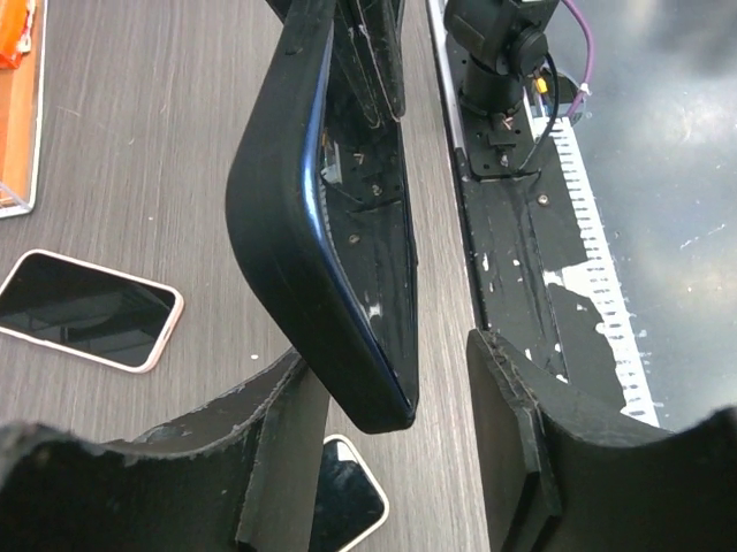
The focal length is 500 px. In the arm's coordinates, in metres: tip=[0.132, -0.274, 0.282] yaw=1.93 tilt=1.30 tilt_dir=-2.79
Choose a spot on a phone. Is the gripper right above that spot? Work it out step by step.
Phone: pixel (73, 305)
Where the gripper would land: (405, 441)
Offset right in the image ≈ -0.284 m
Offset up in the image ≈ 0.109 m
Image right, in the arm's axes = (cos(yaw), sin(yaw)) = (cos(1.93), sin(1.93)) = (-0.352, 0.936)
Image up, in the arm's axes = (-sin(yaw), cos(yaw)) = (-0.936, -0.352)
Move = offset right * image right + offset up * image up = -0.284 * (-0.352, 0.936) + 0.109 * (-0.936, -0.352) = (-0.002, -0.304) m
Target = tip + move = (0.132, -0.274) + (-0.002, -0.304) = (0.130, -0.578) m
Distance to move = sqrt((-0.002)^2 + (-0.304)^2) = 0.304 m
Lined up (within 0.02 m)? 0.304 >= 0.02, so no
